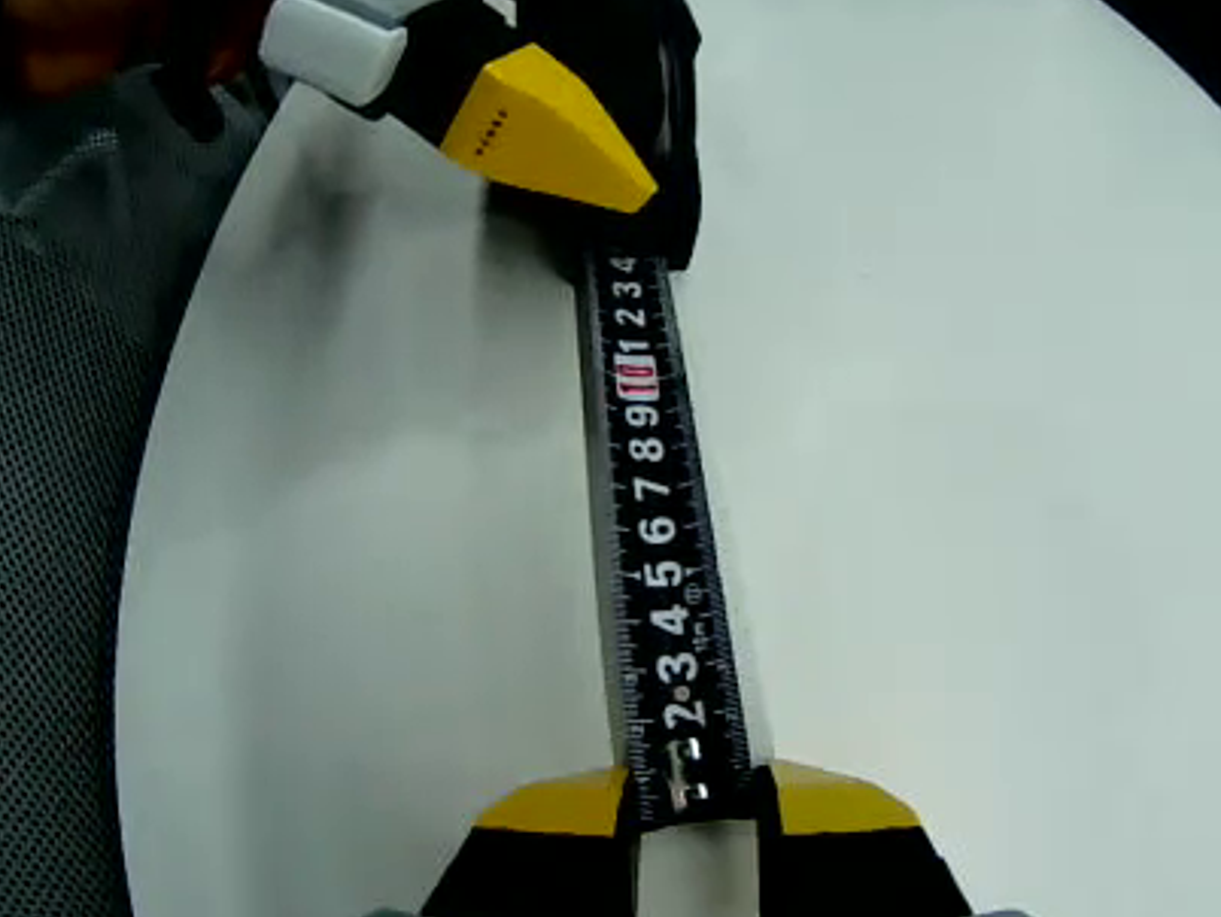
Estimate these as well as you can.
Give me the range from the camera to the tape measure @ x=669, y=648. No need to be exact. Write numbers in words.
One hundred twenty-four millimetres
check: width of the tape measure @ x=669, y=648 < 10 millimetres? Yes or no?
No
